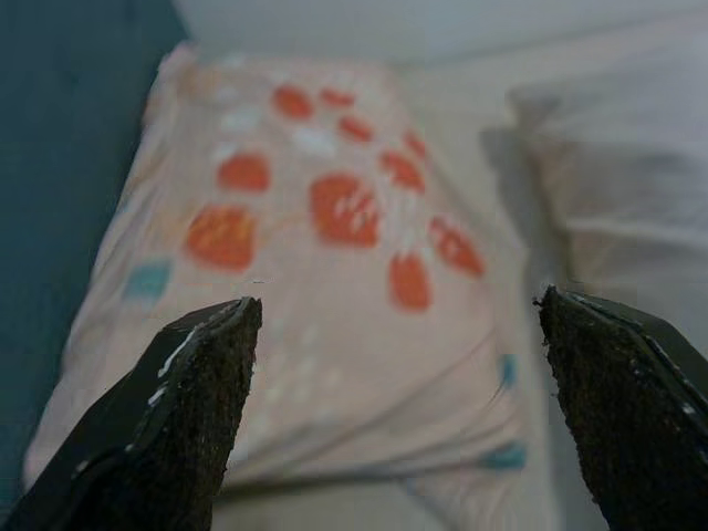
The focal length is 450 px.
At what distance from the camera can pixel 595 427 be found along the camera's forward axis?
8.2 centimetres

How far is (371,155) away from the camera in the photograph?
1.549 ft

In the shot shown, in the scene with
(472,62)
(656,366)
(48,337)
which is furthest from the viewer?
(472,62)

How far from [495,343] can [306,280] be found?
179mm

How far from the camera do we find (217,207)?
0.387m

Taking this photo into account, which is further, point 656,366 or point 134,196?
point 134,196

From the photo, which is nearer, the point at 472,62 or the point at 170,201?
the point at 170,201

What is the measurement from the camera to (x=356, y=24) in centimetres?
83.9

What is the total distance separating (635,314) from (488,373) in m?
0.307

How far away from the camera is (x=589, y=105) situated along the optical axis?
46.0 cm

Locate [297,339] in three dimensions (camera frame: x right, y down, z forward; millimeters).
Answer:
(-43, 51, 328)

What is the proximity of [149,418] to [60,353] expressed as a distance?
1.078 feet

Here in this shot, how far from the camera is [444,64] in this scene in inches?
34.35

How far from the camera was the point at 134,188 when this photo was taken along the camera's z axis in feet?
1.359

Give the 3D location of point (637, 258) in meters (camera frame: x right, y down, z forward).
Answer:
(0.211, -0.008, 0.337)

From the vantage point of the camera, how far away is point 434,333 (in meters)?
0.361

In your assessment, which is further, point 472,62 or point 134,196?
point 472,62

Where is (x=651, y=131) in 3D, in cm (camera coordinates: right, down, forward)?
(25.0, -11.7, 38.1)

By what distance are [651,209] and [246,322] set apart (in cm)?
35.4

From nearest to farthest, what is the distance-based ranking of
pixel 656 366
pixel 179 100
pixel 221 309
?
1. pixel 656 366
2. pixel 221 309
3. pixel 179 100

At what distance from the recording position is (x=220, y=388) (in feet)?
0.274

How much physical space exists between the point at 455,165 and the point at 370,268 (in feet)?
1.131

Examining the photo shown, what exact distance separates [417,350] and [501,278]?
19.0cm
